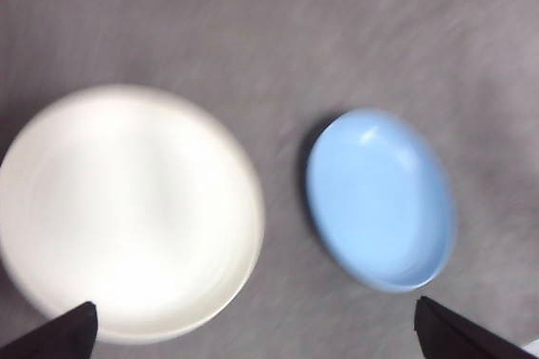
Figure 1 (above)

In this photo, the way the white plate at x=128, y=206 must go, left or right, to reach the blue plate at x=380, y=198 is right.
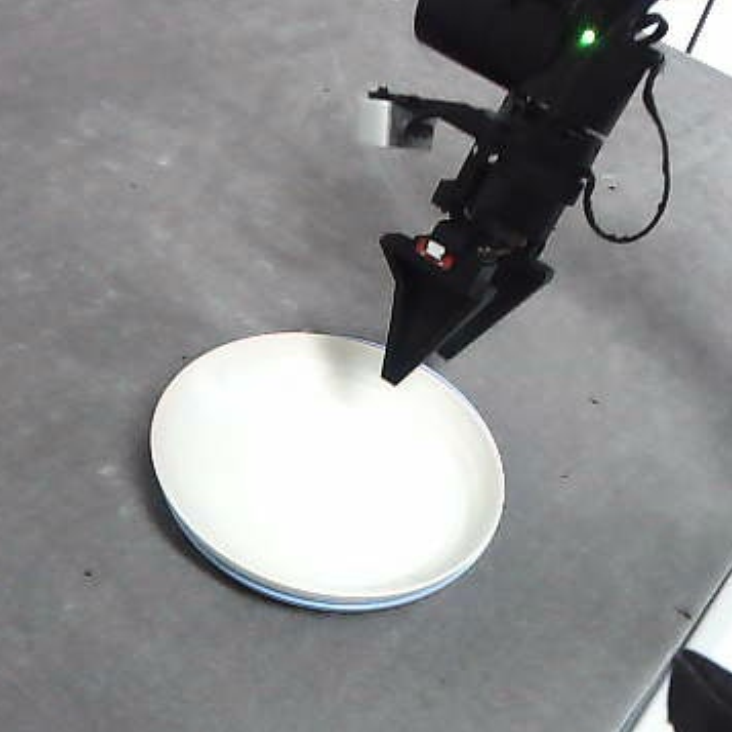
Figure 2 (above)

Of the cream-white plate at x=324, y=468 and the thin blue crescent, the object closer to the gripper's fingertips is the thin blue crescent.
